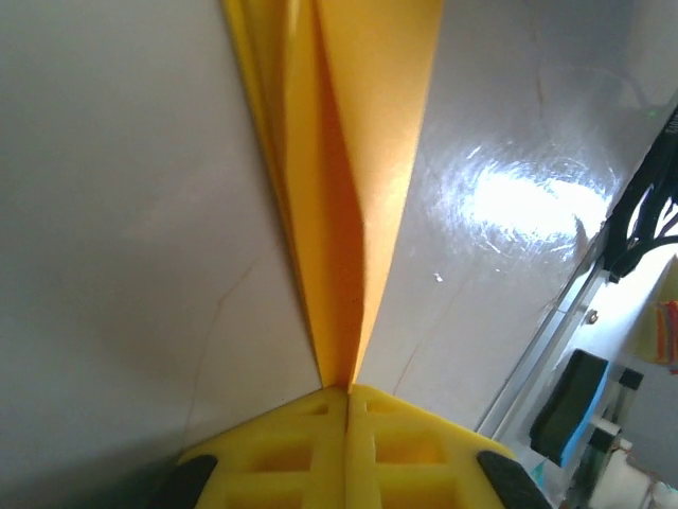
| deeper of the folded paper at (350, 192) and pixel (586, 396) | pixel (586, 396) |
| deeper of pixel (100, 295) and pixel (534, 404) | pixel (534, 404) |
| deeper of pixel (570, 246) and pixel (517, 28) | pixel (570, 246) |
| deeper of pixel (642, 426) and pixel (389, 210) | pixel (642, 426) |
